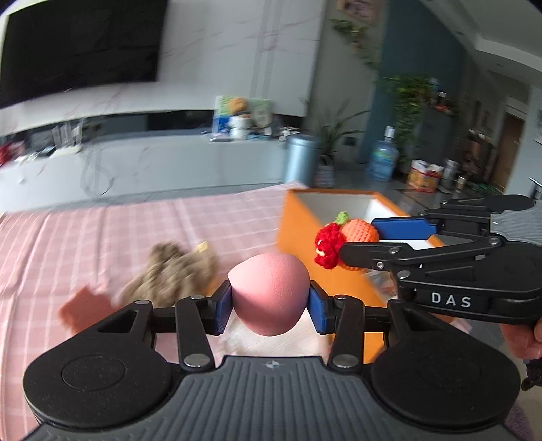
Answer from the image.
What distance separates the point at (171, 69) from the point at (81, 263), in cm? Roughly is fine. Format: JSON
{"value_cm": 150}

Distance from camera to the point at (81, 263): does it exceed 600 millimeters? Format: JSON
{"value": false}

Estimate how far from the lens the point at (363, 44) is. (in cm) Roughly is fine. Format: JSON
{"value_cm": 179}

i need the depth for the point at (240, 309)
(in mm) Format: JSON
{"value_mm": 128}

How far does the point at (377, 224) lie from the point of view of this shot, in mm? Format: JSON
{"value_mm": 194}

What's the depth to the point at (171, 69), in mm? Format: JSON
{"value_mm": 1318}

